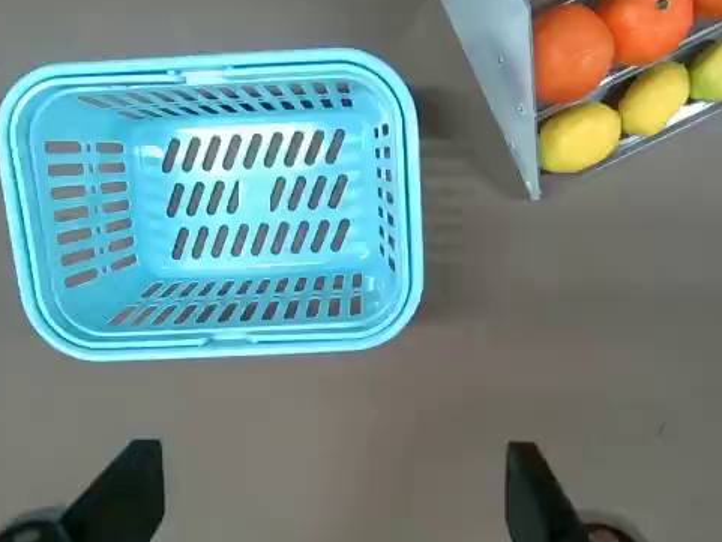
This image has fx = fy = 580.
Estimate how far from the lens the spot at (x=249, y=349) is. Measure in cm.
Somewhere near 46.9cm.

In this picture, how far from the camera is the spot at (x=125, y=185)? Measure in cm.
60.2cm, roughly.

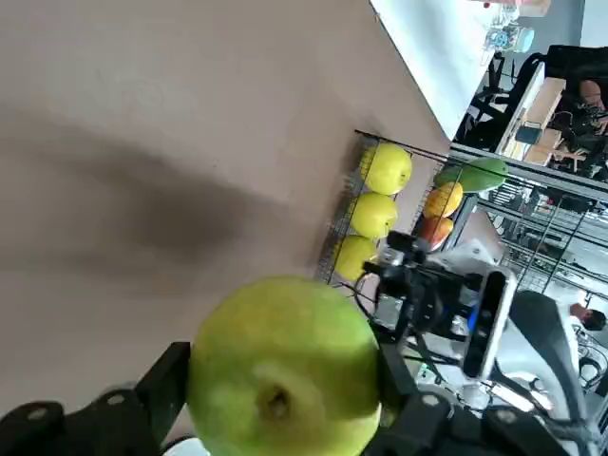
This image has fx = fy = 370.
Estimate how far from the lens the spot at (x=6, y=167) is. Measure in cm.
Somewhere near 36.1cm.

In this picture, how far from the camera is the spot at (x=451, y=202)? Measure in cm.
78.2cm, roughly.

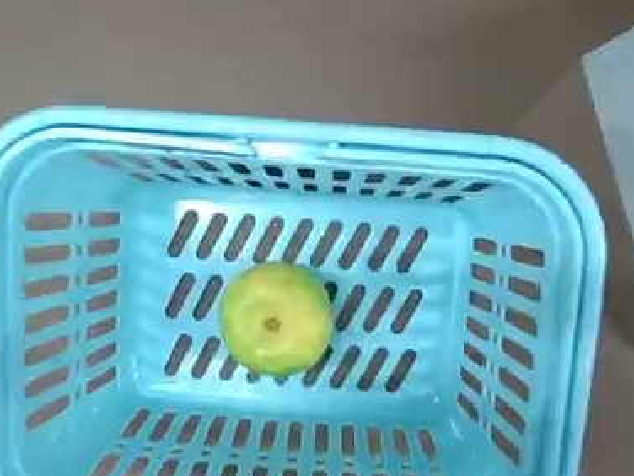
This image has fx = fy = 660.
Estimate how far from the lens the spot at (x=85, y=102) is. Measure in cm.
Somewhere near 49.9cm.

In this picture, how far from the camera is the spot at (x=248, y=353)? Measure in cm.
43.9cm, roughly.

